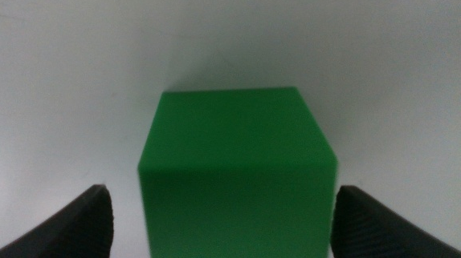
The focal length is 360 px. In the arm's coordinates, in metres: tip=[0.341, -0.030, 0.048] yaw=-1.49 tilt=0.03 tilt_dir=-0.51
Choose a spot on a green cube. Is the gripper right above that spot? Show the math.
Green cube: pixel (235, 171)
Where the gripper would land: (220, 214)
Error right in the picture ≈ 0.003 m
Error up in the picture ≈ 0.026 m
Picture right, in the arm's axes = (cos(yaw), sin(yaw)) = (cos(-1.49), sin(-1.49)) = (0.081, -0.997)
Picture up, in the arm's axes = (-sin(yaw), cos(yaw)) = (0.997, 0.081)
Move = error right · picture right + error up · picture up = 0.003 · (0.081, -0.997) + 0.026 · (0.997, 0.081) = (0.026, -0.001) m
Goal = tip + move = (0.341, -0.030) + (0.026, -0.001) = (0.367, -0.031) m
Distance to move = √(0.026² + (-0.001)²) = 0.026 m
Lined up (within 0.02 m)? 0.026 ≥ 0.02, so no
